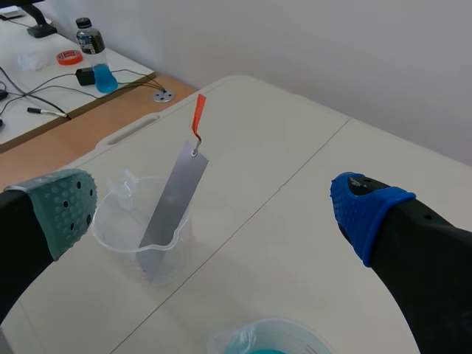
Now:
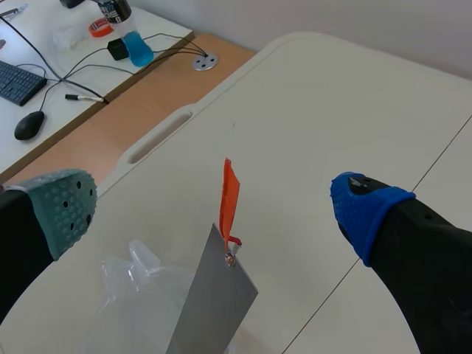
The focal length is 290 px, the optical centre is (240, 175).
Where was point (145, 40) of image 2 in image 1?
[112, 72]
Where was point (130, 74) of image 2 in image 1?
[95, 97]
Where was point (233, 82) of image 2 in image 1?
[191, 99]
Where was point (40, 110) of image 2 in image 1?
[0, 118]
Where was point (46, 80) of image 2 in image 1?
[7, 93]
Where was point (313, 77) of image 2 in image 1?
[247, 102]
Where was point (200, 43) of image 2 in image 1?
[160, 82]
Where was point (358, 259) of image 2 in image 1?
[267, 202]
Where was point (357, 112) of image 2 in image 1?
[273, 123]
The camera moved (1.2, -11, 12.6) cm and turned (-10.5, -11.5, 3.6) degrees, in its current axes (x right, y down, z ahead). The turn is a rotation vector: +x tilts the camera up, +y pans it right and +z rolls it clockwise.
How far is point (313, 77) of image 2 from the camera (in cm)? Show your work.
In image 1: (247, 102)
Lens distortion: small
Without the rotation = (247, 102) rotated by (10.5, 11.5, -3.6) degrees = (302, 37)
Parallax in y = 37 - 77 = -40 px
Pixels from centre = 37 - 175 = -138 px
Depth = (focal length * move down - pixels from centre * move ahead) / parallax = (290 * (-11) - (-138) * 12.6) / (-40) = (-3190 - (-1738.8)) / (-40) = -1451.2 / (-40) = 36.3 cm
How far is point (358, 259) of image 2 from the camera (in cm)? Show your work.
In image 1: (267, 202)
Lens distortion: small
Without the rotation = (267, 202) rotated by (10.5, 11.5, -3.6) degrees = (328, 145)
Parallax in y = 145 - 259 = -114 px
Pixels from centre = 145 - 175 = -30 px
Depth = (focal length * move down - pixels from centre * move ahead) / parallax = (290 * (-11) - (-30) * 12.6) / (-114) = (-3190 - (-378)) / (-114) = -2812 / (-114) = 24.7 cm
